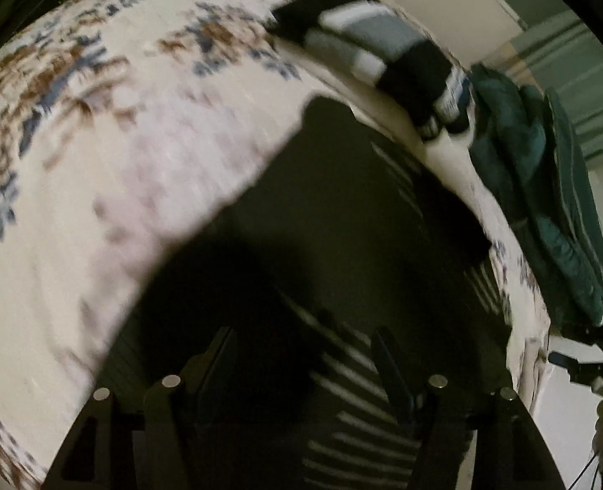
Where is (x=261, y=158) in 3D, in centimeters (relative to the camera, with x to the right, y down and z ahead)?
(-3.7, -8.0, 22.7)

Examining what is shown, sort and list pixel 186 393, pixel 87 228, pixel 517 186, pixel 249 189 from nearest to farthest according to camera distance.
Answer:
pixel 186 393, pixel 87 228, pixel 249 189, pixel 517 186

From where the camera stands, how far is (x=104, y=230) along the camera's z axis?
0.15 metres

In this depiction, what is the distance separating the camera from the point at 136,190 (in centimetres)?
17.0

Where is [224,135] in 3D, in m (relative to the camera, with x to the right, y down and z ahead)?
(-0.072, -0.103, 0.217)

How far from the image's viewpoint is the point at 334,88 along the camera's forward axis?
30.7 cm

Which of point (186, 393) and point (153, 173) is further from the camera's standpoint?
point (153, 173)

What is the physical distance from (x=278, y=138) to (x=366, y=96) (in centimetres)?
15.6

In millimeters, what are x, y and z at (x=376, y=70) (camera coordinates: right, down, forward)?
(90, -214, 250)

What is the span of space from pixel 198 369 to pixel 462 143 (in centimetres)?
62.0

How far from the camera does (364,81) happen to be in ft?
0.89

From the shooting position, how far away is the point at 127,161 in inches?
6.71

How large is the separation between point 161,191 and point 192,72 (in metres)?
0.15

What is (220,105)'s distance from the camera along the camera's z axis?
0.22m

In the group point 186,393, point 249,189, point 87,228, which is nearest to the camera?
point 186,393

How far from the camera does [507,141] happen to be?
385 mm

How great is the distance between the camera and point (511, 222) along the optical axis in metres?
0.48

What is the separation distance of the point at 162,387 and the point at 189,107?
0.24 m

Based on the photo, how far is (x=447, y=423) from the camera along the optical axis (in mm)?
50

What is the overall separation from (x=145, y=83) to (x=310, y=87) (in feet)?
0.67

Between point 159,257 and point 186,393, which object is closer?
point 186,393

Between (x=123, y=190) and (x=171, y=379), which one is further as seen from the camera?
(x=123, y=190)

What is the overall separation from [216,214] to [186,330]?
0.09m
